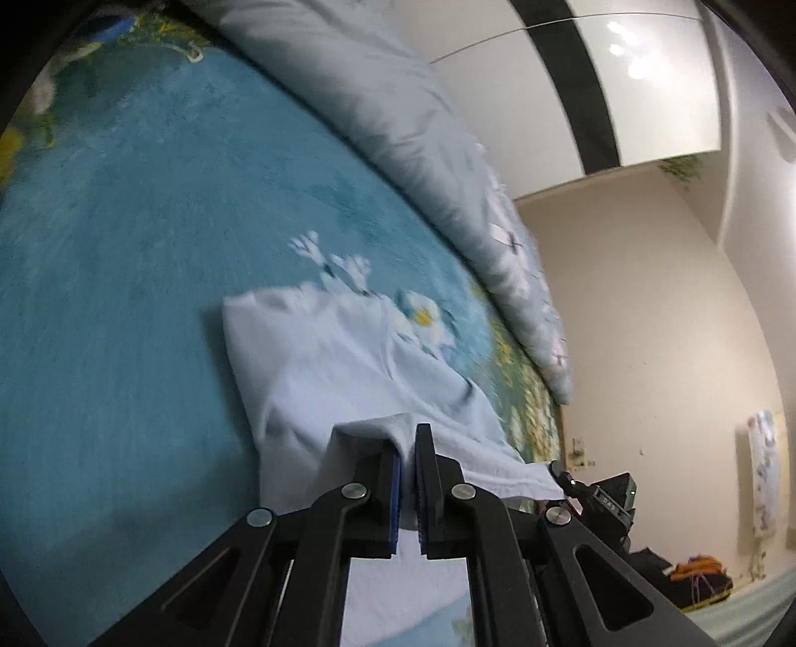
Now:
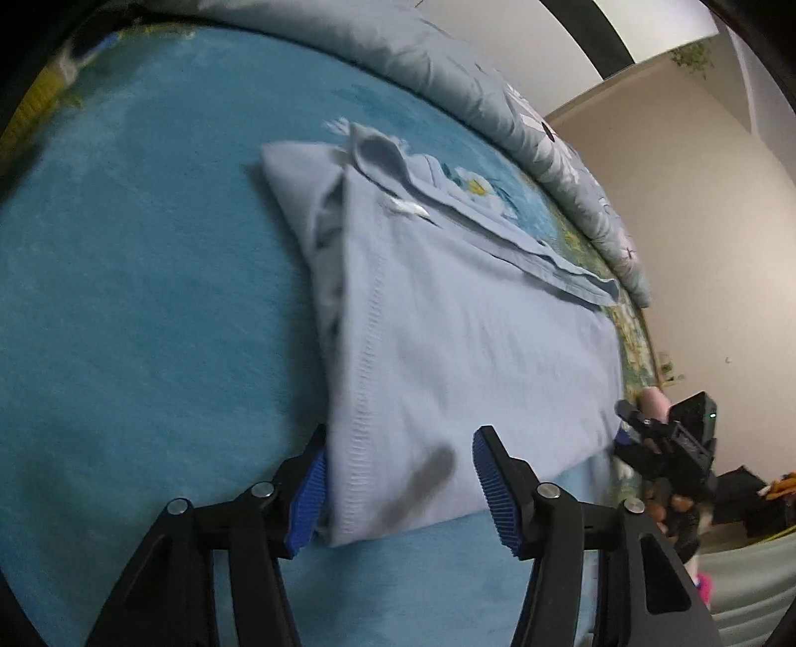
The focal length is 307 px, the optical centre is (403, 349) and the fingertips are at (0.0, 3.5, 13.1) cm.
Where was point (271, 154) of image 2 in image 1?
[232, 315]
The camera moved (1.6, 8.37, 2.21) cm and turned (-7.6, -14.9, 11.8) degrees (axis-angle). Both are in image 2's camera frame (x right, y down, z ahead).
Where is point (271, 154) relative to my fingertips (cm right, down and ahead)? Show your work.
In image 1: (232, 315)
Lens distortion: too large to triangulate
Depth ~ 13.2 cm
Right of the camera ~ -7.3 cm
Down from the camera ~ -10.7 cm
From the fingertips = (right, down, depth) - fingertips = (-7.3, -10.7, 13.2) - (0.0, 3.5, 13.1) = (-7.3, -14.2, 0.1) cm
Between the fingers? no
